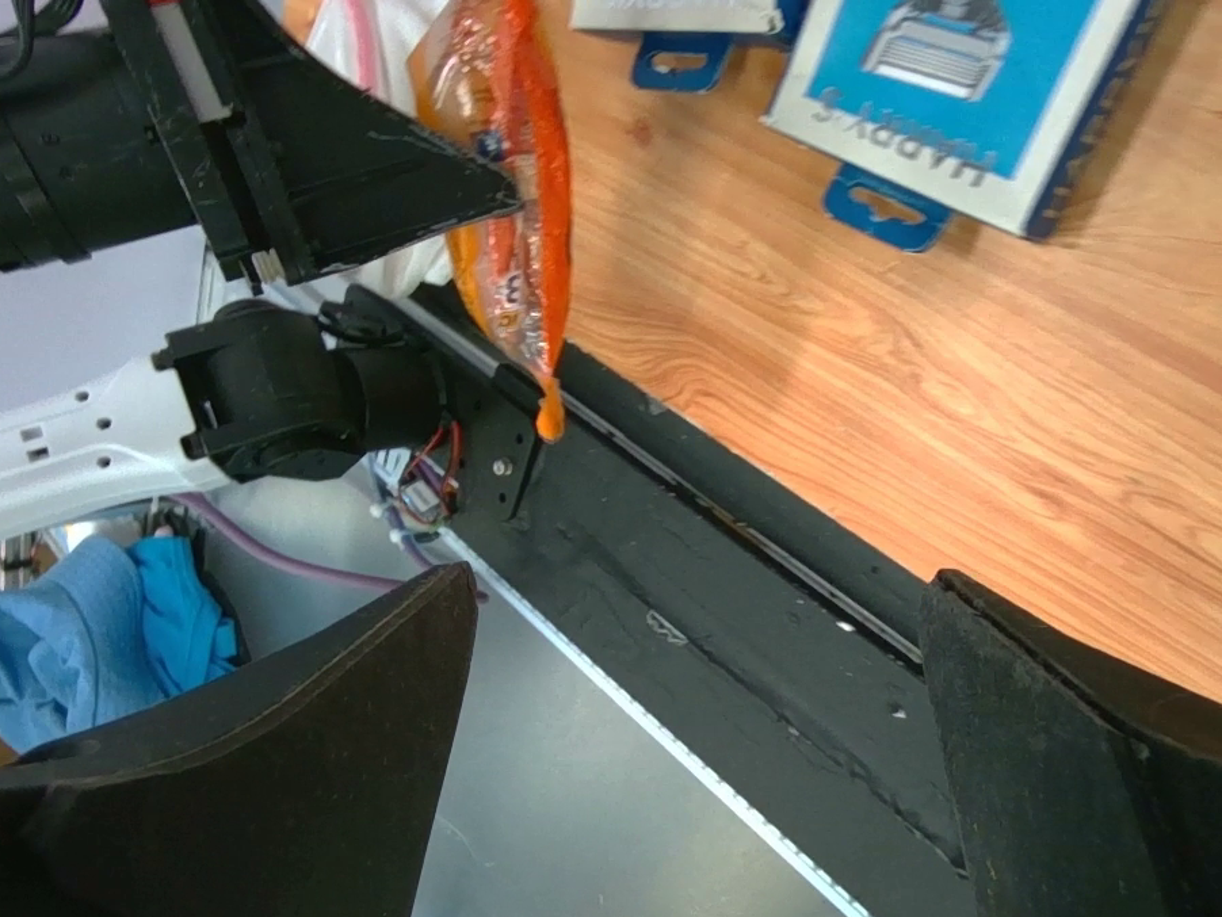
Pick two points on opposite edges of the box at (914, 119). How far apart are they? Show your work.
True size ≈ 12.3 cm
Edges: (766, 119), (1103, 119)
Size in the image = 1103 - 766 = 337 px
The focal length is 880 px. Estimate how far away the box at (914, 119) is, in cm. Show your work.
Depth = focal length * true size / size in the image = 880 * 12.3 / 337 = 32.1 cm
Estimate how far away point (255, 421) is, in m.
0.42
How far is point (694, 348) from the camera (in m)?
0.43
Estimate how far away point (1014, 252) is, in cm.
33.0
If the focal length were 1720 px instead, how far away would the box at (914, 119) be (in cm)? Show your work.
Depth = focal length * true size / size in the image = 1720 * 12.3 / 337 = 62.8 cm
